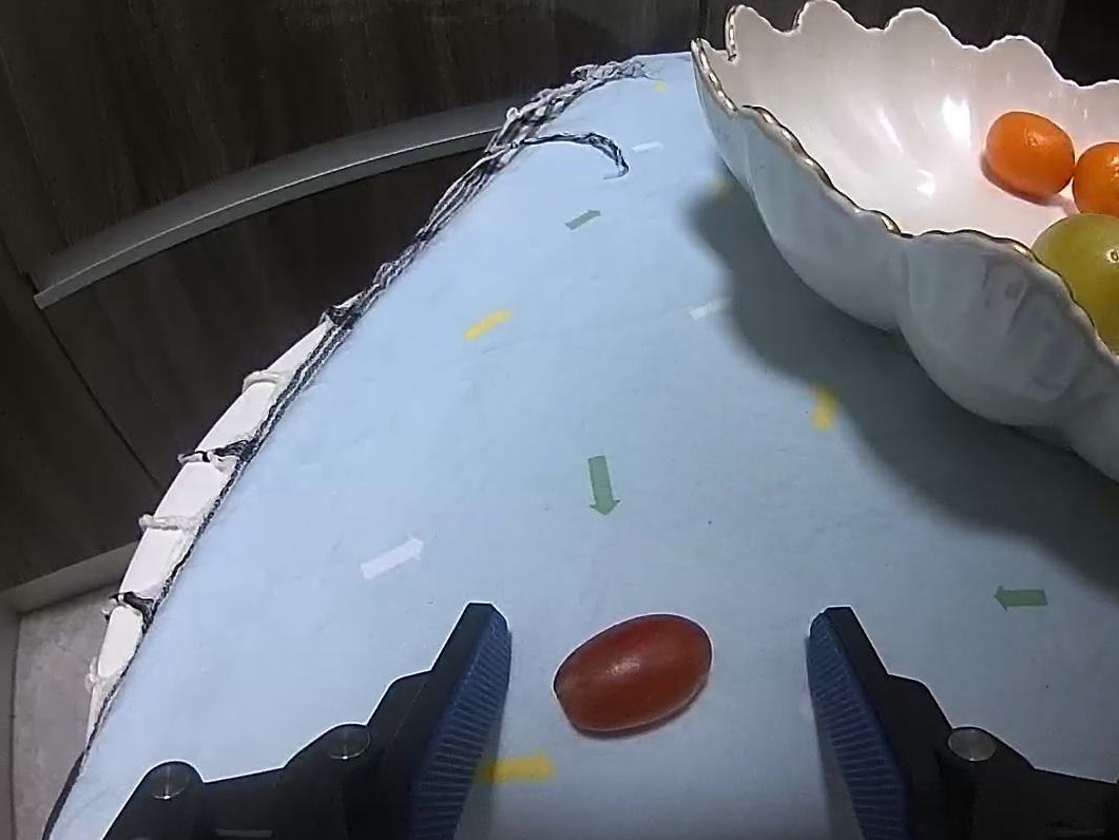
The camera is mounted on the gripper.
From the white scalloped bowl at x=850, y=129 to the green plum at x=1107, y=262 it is 140 mm.
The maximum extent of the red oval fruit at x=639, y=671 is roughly 29 mm.
